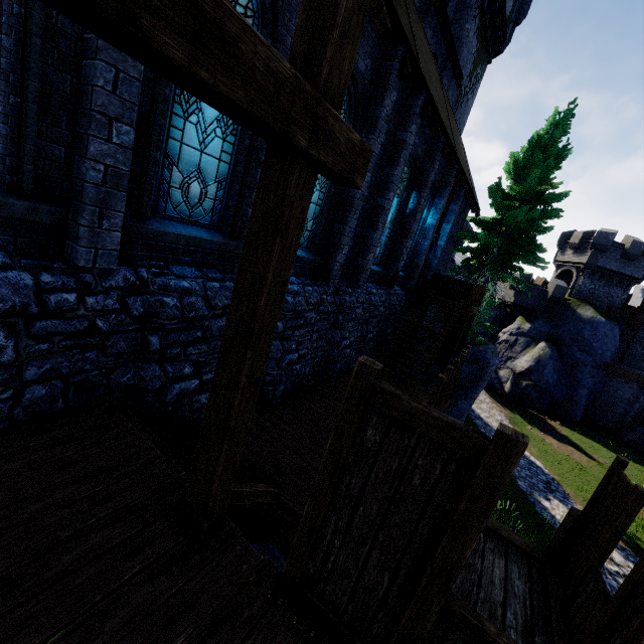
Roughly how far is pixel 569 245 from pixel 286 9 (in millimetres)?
40380

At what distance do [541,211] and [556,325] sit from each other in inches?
769

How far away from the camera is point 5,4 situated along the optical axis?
2.95 meters

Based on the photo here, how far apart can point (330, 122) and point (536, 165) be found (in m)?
19.9

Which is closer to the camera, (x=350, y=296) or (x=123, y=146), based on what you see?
(x=123, y=146)

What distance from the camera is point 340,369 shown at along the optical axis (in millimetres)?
10734

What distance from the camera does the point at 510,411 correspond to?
26.6 meters

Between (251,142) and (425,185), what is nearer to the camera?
(251,142)

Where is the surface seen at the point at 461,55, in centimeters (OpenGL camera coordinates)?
(804, 1536, -1858)

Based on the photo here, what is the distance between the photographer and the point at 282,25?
5.28 metres

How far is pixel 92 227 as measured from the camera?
379 cm

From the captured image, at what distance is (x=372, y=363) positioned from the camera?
227 centimetres

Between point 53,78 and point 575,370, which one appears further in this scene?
point 575,370

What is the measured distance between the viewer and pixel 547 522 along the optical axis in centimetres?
1478

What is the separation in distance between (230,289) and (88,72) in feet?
10.8

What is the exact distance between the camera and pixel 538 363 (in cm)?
3019

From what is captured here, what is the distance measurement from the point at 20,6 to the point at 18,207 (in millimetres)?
1827

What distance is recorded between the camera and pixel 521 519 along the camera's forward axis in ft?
46.6

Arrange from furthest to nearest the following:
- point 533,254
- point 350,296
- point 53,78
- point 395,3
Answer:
point 533,254
point 350,296
point 395,3
point 53,78

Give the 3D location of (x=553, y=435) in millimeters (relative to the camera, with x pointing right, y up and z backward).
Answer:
(18042, -8806, -25047)

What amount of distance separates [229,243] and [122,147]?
2318mm

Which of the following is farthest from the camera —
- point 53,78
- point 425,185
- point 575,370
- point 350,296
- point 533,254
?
point 575,370

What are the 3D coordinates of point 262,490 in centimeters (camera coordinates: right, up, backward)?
(-86, -243, -464)
